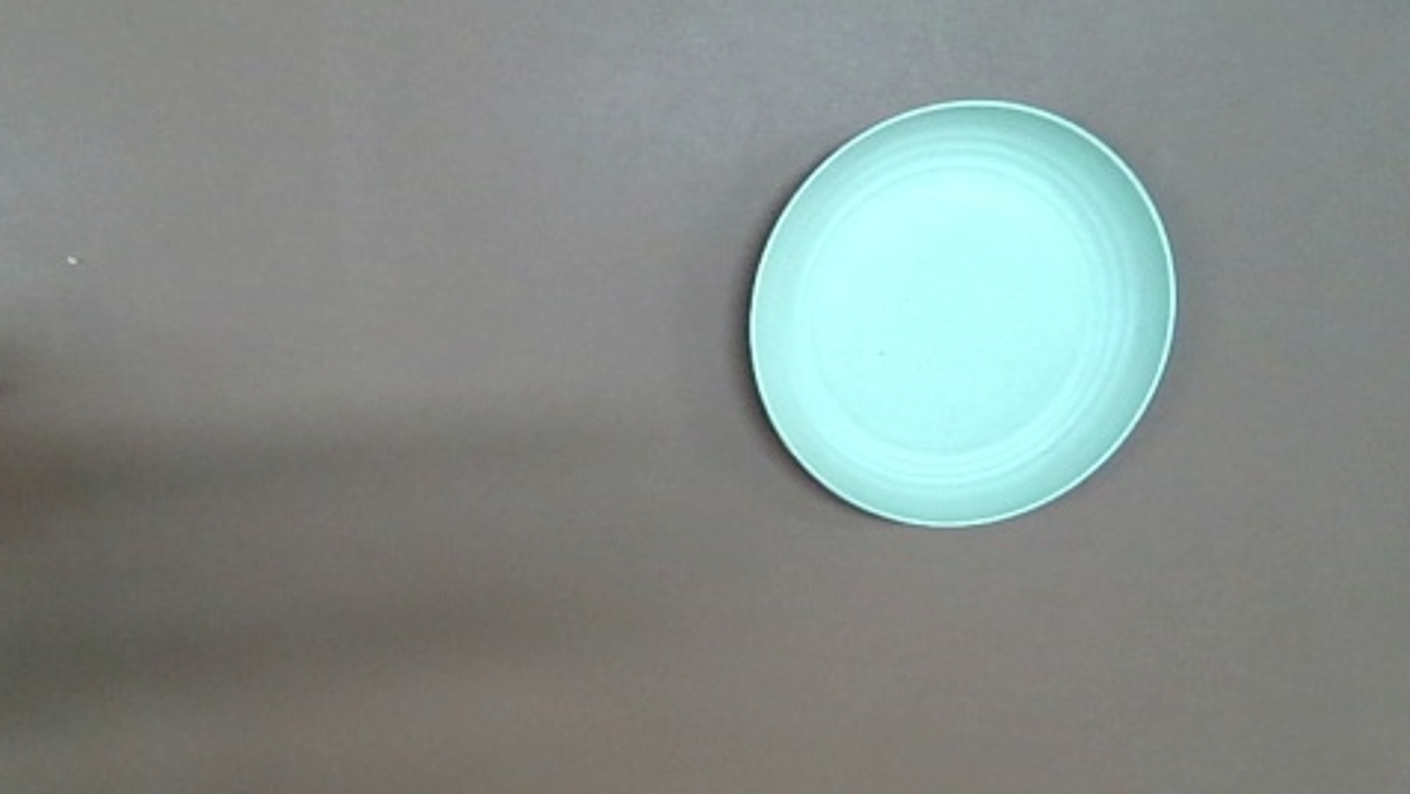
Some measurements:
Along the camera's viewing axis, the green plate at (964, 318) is 622 millimeters out.
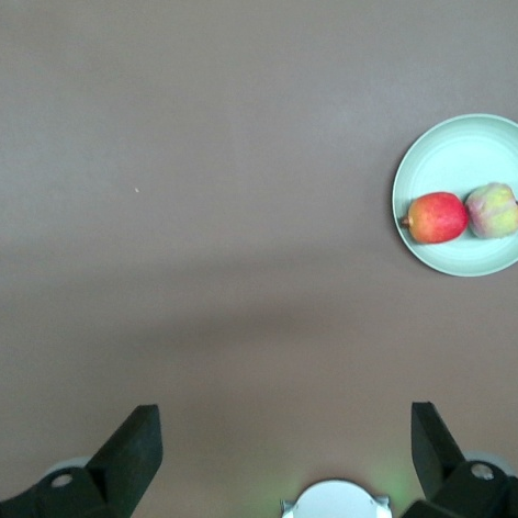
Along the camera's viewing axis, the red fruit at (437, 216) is 552 millimeters out.
